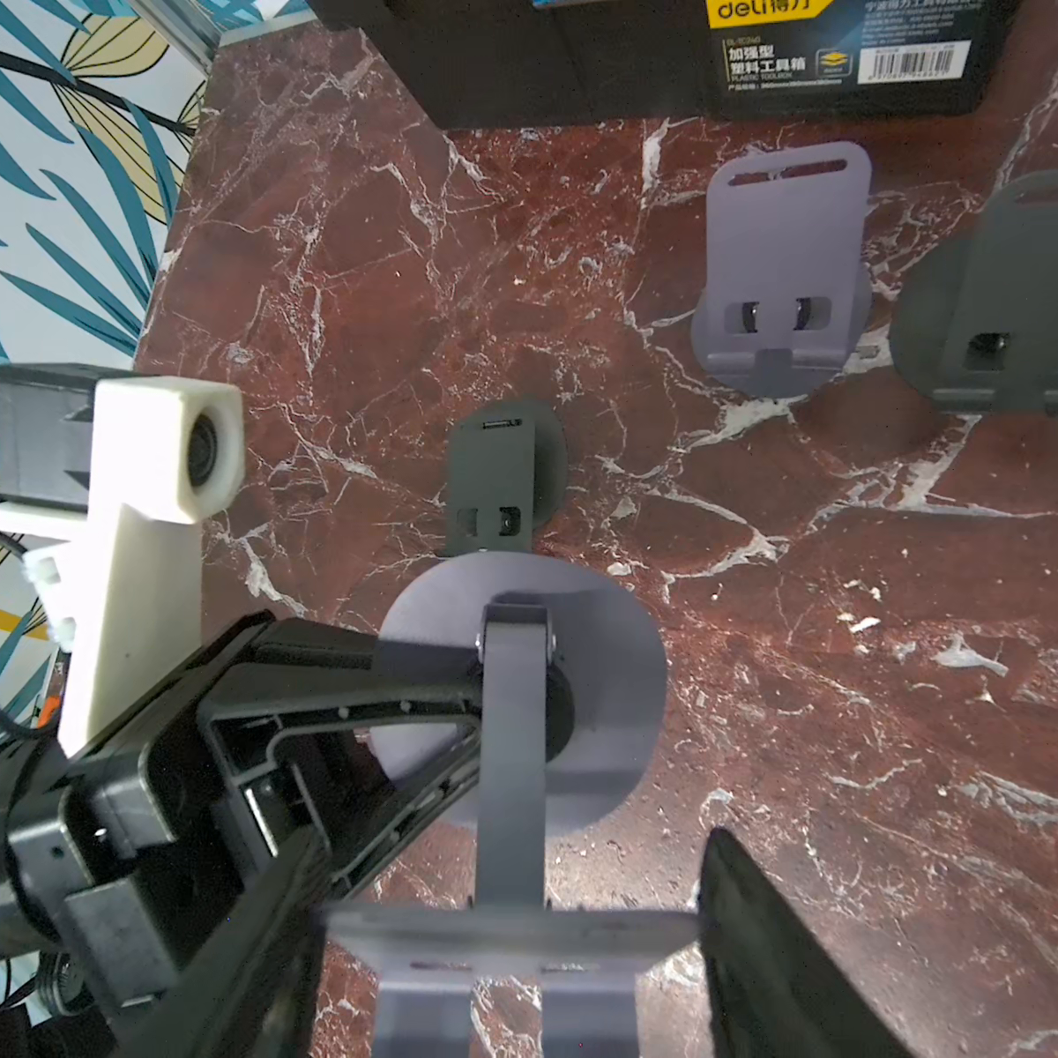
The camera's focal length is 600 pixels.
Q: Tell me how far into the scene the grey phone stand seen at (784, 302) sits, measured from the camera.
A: about 25.9 cm
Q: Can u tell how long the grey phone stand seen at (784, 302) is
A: about 11.5 cm
